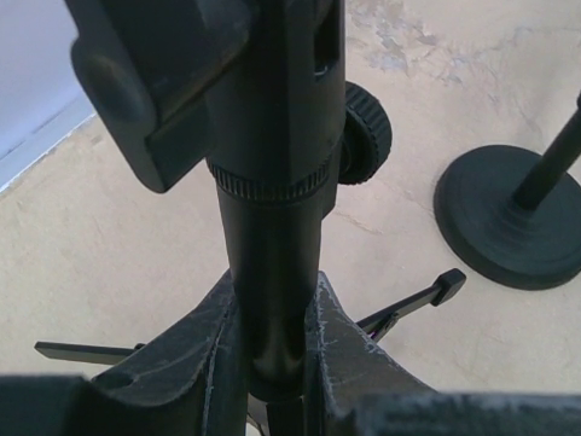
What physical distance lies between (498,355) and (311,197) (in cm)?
26.5

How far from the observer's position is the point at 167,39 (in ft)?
0.168

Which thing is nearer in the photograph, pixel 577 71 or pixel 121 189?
pixel 121 189

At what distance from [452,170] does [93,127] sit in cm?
25.4

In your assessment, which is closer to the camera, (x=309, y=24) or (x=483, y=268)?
(x=309, y=24)

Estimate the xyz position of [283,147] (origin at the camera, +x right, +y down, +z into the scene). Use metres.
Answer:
(-0.001, -0.010, 0.071)

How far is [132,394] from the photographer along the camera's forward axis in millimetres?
67

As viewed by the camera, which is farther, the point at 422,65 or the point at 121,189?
the point at 422,65

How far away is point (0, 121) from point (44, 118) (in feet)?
0.099

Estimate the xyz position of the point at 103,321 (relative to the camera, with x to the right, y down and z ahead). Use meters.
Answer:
(-0.105, 0.058, 0.296)

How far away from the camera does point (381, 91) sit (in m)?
0.411

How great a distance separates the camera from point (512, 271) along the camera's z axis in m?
0.319

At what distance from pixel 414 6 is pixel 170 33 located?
0.478 meters

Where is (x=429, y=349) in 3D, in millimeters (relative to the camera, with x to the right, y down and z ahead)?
(81, 76, 301)

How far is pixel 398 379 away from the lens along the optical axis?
3.05 inches

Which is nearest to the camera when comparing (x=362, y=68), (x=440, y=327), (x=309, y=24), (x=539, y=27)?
(x=309, y=24)

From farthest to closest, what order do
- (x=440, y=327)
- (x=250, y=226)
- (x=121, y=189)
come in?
(x=121, y=189) → (x=440, y=327) → (x=250, y=226)

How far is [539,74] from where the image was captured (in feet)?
1.437

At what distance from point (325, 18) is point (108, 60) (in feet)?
0.089

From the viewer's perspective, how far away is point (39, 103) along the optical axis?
0.369 meters

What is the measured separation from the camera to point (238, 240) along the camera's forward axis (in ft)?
0.288

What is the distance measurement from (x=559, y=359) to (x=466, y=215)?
0.101m

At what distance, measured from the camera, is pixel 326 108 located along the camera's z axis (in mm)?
71
